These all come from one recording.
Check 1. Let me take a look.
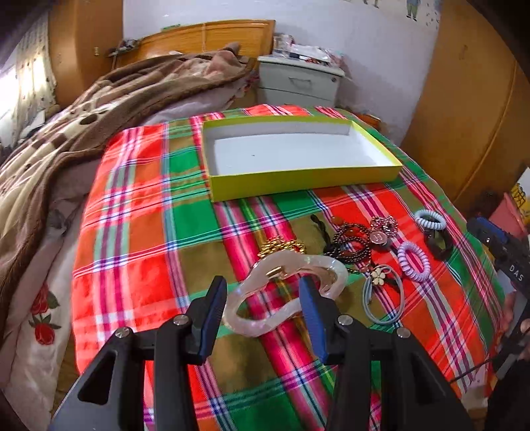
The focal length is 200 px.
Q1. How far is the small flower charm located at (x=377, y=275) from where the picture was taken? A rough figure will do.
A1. 15 centimeters

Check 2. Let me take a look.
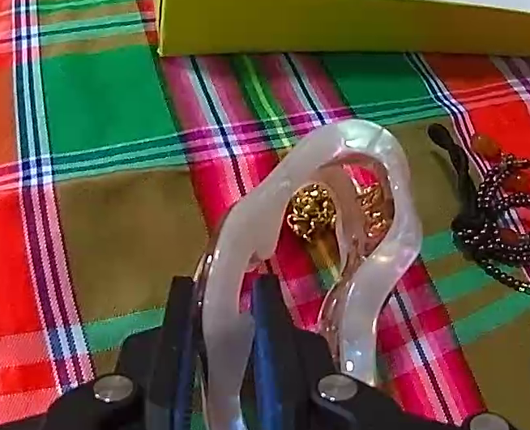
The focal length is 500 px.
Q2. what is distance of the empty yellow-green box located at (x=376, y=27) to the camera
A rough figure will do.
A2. 19 centimeters

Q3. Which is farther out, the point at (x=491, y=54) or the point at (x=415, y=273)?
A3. The point at (x=491, y=54)

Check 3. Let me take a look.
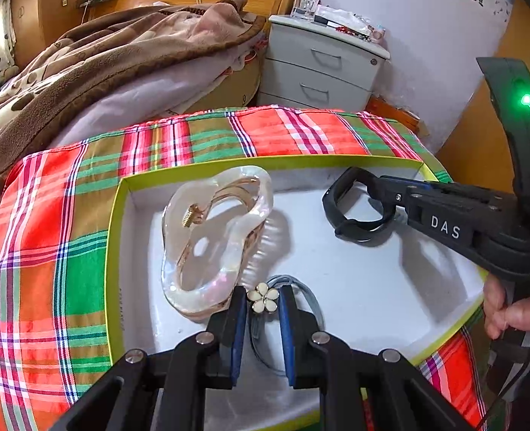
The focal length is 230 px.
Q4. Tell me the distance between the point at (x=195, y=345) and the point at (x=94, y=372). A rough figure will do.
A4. 9 centimeters

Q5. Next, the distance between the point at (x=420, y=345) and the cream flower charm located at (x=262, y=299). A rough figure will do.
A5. 12 centimeters

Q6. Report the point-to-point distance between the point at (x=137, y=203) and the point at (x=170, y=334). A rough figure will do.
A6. 9 centimeters

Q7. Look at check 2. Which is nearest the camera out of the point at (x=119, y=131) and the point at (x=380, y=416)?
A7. The point at (x=380, y=416)

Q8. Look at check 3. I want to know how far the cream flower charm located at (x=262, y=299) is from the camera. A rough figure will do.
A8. 12 centimeters

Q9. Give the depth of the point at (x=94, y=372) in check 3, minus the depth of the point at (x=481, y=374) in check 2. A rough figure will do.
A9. -6 centimeters

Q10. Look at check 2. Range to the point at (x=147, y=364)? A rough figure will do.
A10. 9 centimeters

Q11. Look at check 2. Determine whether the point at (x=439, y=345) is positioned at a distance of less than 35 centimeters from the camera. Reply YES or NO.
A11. YES

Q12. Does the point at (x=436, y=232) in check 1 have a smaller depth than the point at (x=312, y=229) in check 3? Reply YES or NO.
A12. NO

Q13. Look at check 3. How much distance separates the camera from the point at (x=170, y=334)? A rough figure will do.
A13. 11 centimeters

